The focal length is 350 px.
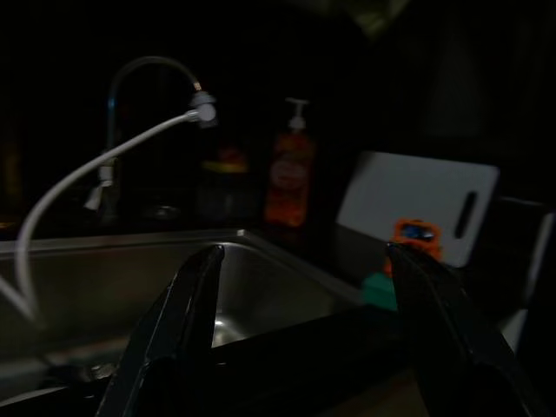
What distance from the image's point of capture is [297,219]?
0.772m

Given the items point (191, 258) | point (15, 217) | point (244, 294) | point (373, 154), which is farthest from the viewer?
point (373, 154)

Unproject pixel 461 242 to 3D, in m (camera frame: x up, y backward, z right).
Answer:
(-0.083, -0.644, 0.334)

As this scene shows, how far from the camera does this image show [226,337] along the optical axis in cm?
68.1

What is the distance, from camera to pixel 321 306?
542mm

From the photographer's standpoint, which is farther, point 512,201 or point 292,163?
point 292,163

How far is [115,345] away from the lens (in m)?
0.618

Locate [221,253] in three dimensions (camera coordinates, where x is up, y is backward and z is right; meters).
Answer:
(-0.017, -0.107, -0.019)

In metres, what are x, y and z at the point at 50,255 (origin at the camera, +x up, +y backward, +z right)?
(-0.093, -0.551, -0.369)

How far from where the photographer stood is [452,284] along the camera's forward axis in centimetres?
8.1

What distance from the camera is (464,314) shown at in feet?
0.241

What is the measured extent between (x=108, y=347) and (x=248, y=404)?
47.0 centimetres

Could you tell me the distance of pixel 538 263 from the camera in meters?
0.583

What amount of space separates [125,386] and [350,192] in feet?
2.691

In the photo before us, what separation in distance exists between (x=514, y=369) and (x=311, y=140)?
28.15 inches

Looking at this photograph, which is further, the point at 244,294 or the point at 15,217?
the point at 244,294

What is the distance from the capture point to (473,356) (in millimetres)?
65

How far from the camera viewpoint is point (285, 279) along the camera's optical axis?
2.017 feet

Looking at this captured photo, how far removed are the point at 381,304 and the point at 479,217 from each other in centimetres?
32.1

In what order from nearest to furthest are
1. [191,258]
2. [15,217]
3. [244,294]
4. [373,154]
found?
1. [191,258]
2. [15,217]
3. [244,294]
4. [373,154]

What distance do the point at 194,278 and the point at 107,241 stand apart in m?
0.600

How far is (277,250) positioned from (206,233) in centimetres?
16.0

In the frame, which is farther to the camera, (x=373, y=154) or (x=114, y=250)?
(x=373, y=154)
